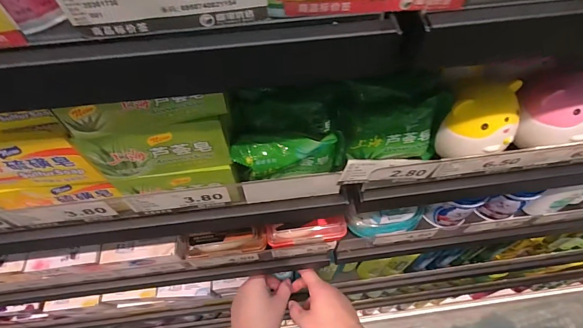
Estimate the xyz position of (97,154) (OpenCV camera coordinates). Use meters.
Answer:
(-0.139, -0.007, 0.252)

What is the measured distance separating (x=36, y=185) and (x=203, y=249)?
0.246 m

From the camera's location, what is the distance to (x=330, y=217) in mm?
494

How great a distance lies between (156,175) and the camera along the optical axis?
29.0 cm

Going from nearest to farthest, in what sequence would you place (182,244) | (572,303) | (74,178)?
(74,178) < (182,244) < (572,303)

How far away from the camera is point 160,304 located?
69.6 cm

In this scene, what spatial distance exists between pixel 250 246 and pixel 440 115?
11.79 inches

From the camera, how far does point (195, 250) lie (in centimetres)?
49.0

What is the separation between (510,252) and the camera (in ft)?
2.476

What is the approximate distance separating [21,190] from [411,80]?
1.184 ft

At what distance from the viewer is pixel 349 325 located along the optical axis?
0.474 m

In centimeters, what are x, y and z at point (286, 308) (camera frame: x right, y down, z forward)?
(-0.9, 22.9, 55.5)

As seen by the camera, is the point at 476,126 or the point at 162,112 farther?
the point at 476,126

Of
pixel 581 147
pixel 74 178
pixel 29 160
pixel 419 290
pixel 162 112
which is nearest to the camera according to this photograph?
pixel 162 112

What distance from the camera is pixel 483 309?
57.47 inches

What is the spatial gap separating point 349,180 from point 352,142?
0.117ft

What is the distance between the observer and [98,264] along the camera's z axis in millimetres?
458

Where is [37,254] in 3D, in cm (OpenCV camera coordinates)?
(-34.1, 12.2, 47.2)

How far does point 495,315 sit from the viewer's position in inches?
58.23

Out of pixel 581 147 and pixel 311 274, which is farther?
pixel 311 274

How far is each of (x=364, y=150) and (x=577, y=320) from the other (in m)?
1.688

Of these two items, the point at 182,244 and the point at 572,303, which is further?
the point at 572,303

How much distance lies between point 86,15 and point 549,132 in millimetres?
372
